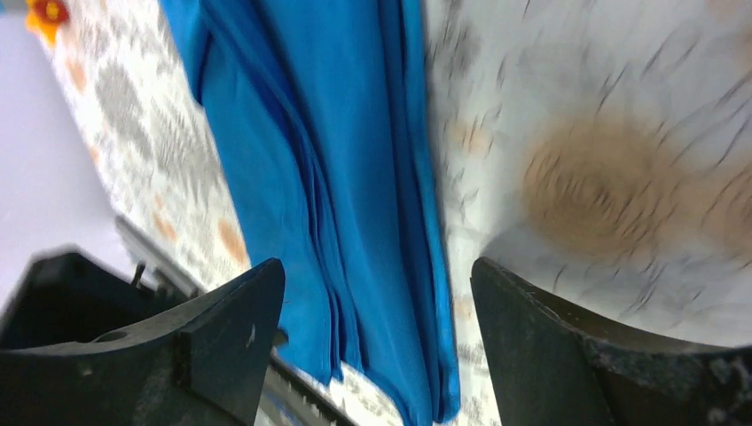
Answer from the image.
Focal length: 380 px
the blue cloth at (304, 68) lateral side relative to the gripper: Left
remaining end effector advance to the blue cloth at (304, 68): 3 in
